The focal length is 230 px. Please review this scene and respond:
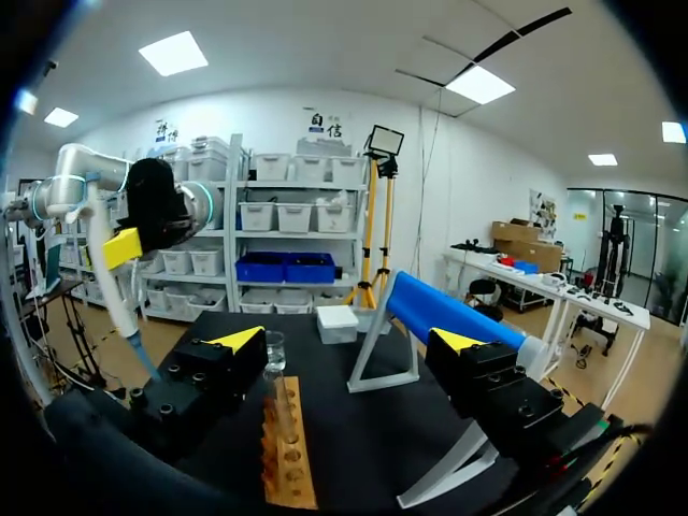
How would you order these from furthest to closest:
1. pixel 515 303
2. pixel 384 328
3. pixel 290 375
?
pixel 515 303
pixel 384 328
pixel 290 375

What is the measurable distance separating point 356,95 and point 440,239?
6.811 ft

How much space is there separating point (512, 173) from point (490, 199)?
796 mm

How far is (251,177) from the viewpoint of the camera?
1921 millimetres

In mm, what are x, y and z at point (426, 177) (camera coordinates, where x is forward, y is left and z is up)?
(2577, -950, 901)

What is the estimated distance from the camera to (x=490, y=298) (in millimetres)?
2520

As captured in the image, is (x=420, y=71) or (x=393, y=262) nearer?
(x=420, y=71)

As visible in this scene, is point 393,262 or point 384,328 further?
point 393,262

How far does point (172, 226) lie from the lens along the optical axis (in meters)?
0.194

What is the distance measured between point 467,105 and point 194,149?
3.087 m

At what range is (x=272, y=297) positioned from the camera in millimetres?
2073

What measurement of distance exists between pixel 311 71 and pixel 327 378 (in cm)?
255.2

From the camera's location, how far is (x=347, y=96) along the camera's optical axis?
7.279 ft

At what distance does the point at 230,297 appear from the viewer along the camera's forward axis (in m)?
1.795

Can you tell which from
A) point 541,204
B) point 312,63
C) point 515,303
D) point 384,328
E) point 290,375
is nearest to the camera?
point 290,375

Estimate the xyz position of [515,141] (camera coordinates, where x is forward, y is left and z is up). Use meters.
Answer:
(2.746, -2.833, 1.870)

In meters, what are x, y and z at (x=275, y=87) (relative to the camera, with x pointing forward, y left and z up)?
(2.029, 0.848, 1.897)

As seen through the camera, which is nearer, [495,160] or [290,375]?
[290,375]

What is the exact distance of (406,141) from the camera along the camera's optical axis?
2.447m

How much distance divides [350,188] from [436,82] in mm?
1590

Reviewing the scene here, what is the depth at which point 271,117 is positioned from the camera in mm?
2094

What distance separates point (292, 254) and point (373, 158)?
1256mm

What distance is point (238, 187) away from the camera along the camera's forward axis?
5.497 feet
